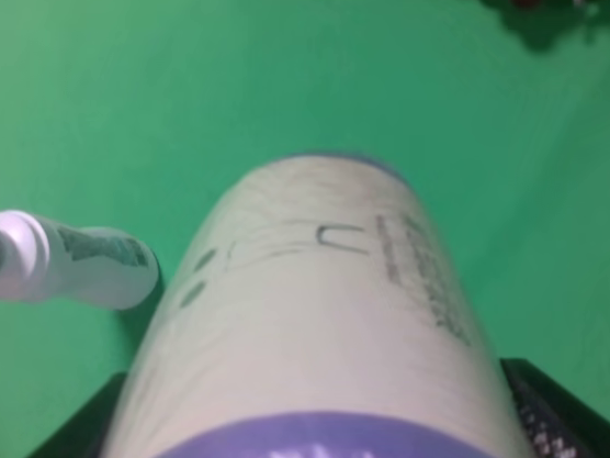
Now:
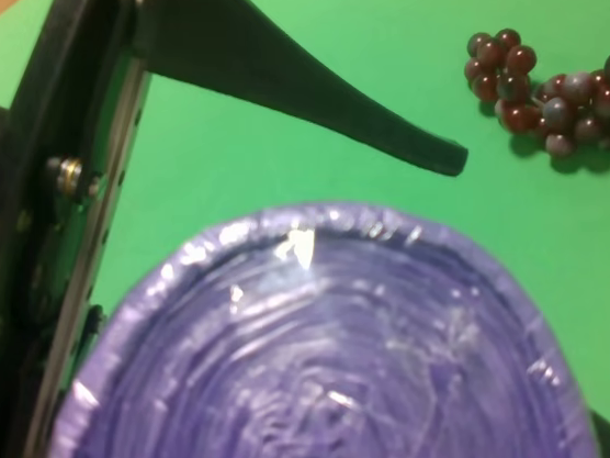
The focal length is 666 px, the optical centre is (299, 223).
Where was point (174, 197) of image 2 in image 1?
out of view
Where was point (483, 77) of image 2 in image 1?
out of view
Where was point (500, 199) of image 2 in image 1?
[251, 24]
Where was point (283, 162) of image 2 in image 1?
[18, 22]
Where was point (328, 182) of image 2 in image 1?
[71, 37]
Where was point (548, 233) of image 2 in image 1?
[300, 51]
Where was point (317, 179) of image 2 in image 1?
[59, 35]
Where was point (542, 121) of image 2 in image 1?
out of view
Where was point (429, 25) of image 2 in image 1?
out of view
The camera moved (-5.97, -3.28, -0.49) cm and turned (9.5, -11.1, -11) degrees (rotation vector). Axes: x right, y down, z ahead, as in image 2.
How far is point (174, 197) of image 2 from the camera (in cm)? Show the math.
Same point in image 1: out of view, so can't triangulate
Depth ~ 49.2 cm
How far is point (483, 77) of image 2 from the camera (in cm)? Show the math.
Same point in image 1: out of view, so can't triangulate
Depth ~ 39.9 cm
